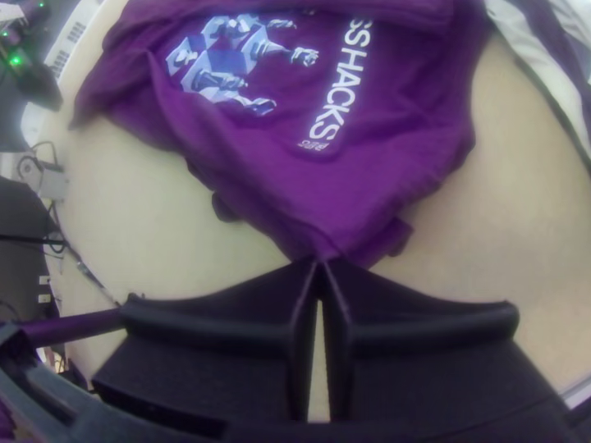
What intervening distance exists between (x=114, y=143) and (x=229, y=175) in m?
0.28

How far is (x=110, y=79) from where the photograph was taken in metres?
0.35

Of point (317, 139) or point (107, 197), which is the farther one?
point (107, 197)

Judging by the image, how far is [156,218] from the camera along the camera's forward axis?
32.0 centimetres

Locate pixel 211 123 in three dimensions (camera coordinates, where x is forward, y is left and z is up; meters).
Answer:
(0.235, 0.077, 0.086)

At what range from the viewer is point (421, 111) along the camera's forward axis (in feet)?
0.72

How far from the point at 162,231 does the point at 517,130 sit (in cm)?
40.2

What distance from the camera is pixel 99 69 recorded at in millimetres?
382

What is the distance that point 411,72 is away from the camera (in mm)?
219

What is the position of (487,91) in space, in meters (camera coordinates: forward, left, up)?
(0.205, -0.186, 0.122)

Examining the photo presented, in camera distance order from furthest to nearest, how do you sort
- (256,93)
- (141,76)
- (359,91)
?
1. (141,76)
2. (256,93)
3. (359,91)

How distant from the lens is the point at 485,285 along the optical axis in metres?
0.20

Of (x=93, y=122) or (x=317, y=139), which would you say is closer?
(x=317, y=139)

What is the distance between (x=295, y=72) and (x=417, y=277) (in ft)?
0.77

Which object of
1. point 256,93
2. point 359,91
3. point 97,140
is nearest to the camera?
point 359,91

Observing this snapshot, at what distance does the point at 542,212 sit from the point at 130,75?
0.55m

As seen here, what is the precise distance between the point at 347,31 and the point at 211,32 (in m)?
0.19

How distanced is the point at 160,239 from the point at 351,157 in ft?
0.80

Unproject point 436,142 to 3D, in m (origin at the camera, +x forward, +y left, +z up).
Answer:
(0.199, -0.112, 0.062)

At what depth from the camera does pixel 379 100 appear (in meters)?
0.23

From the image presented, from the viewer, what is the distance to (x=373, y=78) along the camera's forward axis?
236 mm

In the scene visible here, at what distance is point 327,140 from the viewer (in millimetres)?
236

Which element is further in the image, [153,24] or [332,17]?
[153,24]
